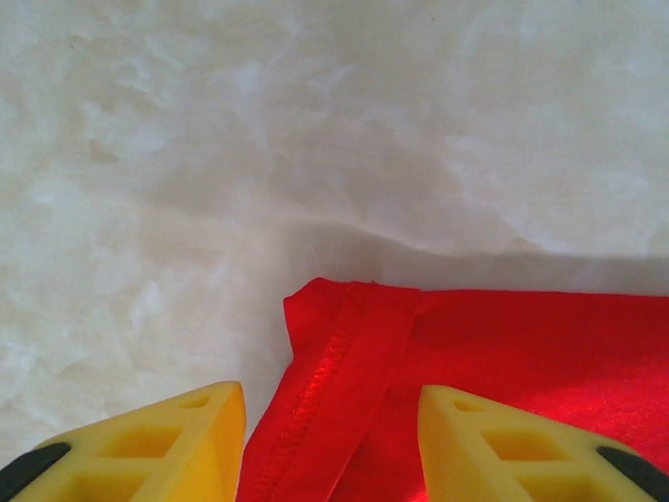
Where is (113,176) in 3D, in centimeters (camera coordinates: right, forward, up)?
(-7.5, 14.3, 2.7)

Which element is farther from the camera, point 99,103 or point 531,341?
point 99,103

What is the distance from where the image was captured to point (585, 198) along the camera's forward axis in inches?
4.87

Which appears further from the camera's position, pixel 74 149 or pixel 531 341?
pixel 74 149

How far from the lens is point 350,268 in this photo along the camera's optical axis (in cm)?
13.5

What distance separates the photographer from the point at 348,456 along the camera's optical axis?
0.113m

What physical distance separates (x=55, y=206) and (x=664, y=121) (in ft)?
0.654

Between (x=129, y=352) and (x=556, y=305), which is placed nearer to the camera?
(x=556, y=305)

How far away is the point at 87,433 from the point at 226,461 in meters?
0.026

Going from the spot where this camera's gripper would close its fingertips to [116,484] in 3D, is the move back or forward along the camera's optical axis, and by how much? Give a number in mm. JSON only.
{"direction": "back", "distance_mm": 34}

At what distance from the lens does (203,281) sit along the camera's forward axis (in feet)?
0.466

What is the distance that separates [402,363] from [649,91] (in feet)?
0.350

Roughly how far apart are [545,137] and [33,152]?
0.172 metres

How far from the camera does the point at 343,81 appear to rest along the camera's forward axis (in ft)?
0.424

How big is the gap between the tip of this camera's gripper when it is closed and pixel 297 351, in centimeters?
3.0

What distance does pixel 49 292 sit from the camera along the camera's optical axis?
0.150 m

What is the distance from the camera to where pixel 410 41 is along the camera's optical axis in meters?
0.126

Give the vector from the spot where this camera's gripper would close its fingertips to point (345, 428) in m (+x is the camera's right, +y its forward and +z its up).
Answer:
(0.004, 0.020, -0.014)

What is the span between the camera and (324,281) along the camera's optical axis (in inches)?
4.84

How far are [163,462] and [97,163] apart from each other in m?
0.118

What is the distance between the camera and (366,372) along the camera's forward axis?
4.51 inches

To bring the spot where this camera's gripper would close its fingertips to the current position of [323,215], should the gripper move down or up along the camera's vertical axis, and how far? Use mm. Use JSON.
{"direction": "up", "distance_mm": 47}

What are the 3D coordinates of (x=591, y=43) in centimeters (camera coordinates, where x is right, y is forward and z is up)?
(7.7, 11.9, 6.2)

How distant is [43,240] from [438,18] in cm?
15.5

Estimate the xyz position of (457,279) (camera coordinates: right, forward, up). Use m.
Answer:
(0.041, 0.131, -0.008)
